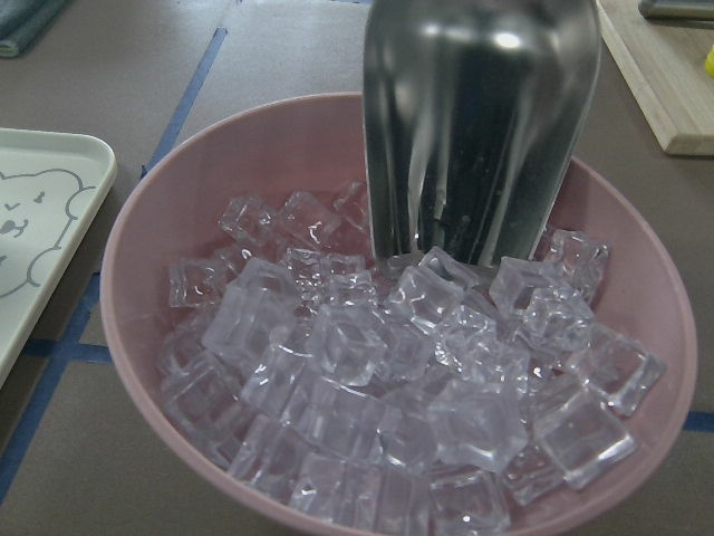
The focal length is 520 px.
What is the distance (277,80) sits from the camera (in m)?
0.41

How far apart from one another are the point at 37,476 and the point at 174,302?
3.87 inches

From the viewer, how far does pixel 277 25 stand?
465 mm

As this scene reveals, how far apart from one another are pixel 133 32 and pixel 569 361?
439 millimetres

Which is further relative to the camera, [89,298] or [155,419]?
[89,298]

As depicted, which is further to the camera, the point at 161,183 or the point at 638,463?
the point at 161,183

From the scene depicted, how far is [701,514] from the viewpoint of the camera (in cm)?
22.6

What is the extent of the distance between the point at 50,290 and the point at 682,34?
0.53 m

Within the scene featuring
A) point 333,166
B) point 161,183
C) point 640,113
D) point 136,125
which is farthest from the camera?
point 640,113

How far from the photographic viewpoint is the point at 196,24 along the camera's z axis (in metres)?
0.46

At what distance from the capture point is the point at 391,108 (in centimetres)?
21.9

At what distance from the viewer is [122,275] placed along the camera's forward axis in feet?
0.64

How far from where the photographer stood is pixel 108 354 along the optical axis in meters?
0.26

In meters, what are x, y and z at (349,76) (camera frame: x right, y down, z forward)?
(-0.006, -0.157, 0.420)

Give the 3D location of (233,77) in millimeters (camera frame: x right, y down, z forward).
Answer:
(-99, -154, 413)

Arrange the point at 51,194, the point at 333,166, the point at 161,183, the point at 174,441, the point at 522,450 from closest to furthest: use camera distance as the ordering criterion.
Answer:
the point at 174,441 → the point at 522,450 → the point at 161,183 → the point at 333,166 → the point at 51,194

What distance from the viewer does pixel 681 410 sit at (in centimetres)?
16.8

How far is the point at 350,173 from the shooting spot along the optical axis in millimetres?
278

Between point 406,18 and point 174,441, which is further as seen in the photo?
point 406,18

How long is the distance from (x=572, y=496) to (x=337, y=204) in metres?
0.17

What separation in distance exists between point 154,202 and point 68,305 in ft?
0.33

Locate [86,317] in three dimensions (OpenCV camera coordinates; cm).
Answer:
(-14.3, 2.5, 27.4)

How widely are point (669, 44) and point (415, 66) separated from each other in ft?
1.17
